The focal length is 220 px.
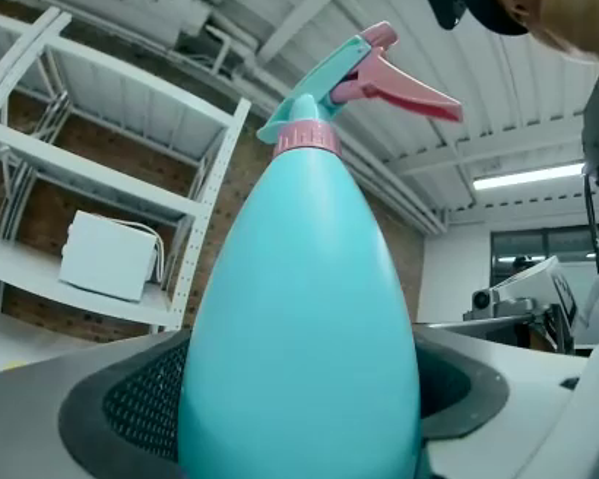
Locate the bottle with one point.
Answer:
(306,358)

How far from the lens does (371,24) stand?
1.054 meters

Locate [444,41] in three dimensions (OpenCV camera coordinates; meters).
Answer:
(1.008, -1.311, 1.002)

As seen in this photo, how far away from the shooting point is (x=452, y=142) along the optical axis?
1.694 meters

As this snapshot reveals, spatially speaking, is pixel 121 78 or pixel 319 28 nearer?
pixel 121 78

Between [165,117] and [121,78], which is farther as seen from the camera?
[165,117]

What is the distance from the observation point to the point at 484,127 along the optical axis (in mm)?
1583

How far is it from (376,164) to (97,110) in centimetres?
226.8

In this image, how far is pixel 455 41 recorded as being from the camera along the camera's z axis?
97.1 centimetres

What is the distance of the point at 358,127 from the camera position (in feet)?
6.900

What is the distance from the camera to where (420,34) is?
3.335ft

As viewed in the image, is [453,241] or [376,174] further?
[453,241]

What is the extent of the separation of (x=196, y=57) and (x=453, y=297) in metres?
4.328

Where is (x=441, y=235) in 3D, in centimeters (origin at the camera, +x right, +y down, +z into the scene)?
(246.8, -2.9, 348.9)

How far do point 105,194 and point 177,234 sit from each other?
47.2 cm

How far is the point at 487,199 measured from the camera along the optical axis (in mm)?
2661

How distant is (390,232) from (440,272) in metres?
1.341

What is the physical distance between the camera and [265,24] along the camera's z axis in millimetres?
1193
